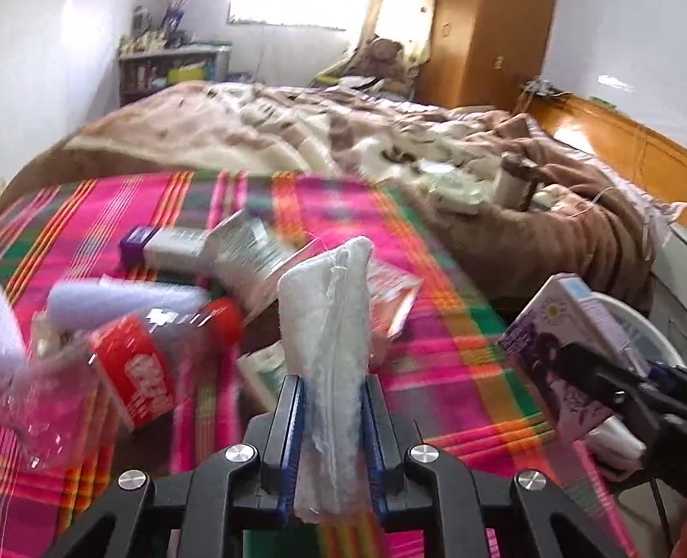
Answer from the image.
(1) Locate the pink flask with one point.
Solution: Not in this picture.
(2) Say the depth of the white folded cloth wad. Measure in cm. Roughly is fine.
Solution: 12
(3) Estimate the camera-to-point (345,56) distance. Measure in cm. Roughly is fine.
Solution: 218
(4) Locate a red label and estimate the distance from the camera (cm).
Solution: (136,374), 15 centimetres
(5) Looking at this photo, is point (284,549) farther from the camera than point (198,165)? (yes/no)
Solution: No.
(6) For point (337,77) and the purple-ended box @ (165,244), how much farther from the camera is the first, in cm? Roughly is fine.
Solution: 195
